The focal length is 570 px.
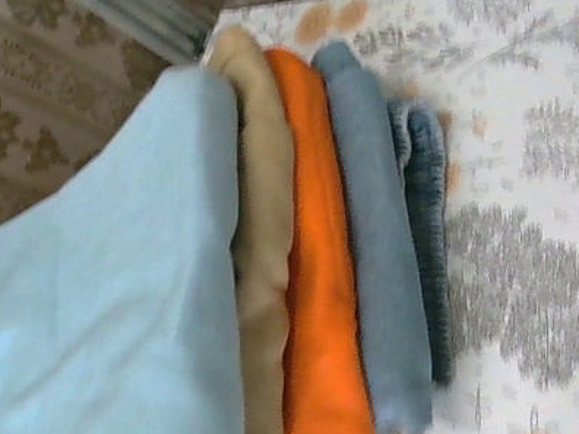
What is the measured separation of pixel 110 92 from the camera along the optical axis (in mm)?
621

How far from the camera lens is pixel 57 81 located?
0.579 m

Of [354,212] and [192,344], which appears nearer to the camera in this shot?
[192,344]

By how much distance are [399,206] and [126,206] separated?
0.529ft

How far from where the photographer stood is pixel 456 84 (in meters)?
0.382

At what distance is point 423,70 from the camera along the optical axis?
404mm

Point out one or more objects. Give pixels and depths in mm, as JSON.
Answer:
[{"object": "tan garment", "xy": [258, 260], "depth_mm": 293}, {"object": "orange garment", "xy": [316, 303], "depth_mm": 296}]

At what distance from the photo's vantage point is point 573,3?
348 mm

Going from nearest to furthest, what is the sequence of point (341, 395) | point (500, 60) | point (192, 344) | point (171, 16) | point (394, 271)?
point (192, 344) → point (341, 395) → point (394, 271) → point (500, 60) → point (171, 16)

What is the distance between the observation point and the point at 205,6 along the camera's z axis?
59.9 centimetres

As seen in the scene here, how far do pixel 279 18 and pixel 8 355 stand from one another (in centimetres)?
36.7

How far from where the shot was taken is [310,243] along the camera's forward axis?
1.020 feet

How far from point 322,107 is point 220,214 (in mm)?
111

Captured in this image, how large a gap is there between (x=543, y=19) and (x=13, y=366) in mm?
408

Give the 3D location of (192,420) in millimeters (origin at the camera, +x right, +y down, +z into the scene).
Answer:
(-40, 83, 225)

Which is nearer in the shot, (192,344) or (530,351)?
(192,344)

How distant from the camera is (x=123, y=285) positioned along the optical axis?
1.041 feet

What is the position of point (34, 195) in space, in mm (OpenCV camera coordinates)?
(-264, -23, 577)
